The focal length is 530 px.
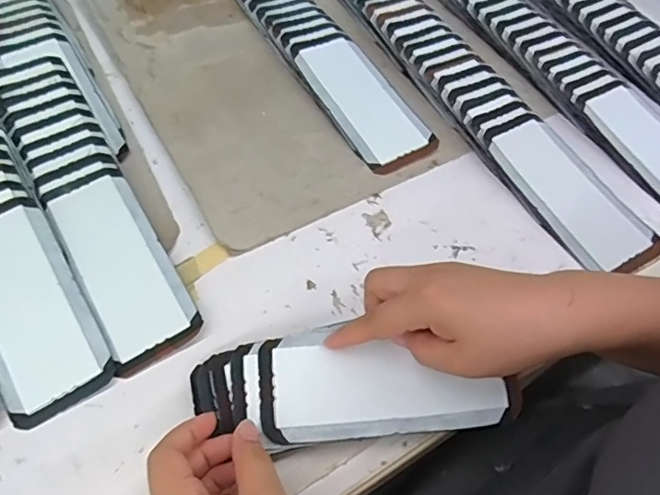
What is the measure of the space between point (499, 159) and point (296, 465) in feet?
1.000

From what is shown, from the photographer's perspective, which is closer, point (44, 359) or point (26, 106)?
point (44, 359)

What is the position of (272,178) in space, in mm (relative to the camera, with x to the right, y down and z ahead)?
(-49, -59, 453)

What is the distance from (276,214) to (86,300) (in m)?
0.158

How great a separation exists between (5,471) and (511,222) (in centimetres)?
40.6

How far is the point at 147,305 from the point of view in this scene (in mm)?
381

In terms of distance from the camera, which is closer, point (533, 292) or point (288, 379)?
point (533, 292)

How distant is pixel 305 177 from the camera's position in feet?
1.504

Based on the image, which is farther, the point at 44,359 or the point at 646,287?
the point at 44,359

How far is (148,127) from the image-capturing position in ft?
1.568

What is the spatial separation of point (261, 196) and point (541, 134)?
0.258 metres

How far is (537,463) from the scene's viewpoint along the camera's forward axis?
1.203ft

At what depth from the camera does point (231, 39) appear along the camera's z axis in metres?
0.547

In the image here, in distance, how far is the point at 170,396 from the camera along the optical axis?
355 mm

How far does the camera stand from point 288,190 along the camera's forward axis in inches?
17.68

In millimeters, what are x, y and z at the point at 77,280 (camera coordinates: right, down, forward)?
(-184, 24, 386)

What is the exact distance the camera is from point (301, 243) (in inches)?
16.82

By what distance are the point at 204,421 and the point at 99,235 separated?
176 millimetres

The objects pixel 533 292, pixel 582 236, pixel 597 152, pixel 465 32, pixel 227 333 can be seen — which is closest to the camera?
pixel 533 292

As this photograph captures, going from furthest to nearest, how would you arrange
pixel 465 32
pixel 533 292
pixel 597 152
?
1. pixel 465 32
2. pixel 597 152
3. pixel 533 292

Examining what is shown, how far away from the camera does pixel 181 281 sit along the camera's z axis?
1.286ft

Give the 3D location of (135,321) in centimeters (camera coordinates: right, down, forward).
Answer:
(-13.8, 5.2, 37.6)

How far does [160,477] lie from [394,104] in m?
0.375
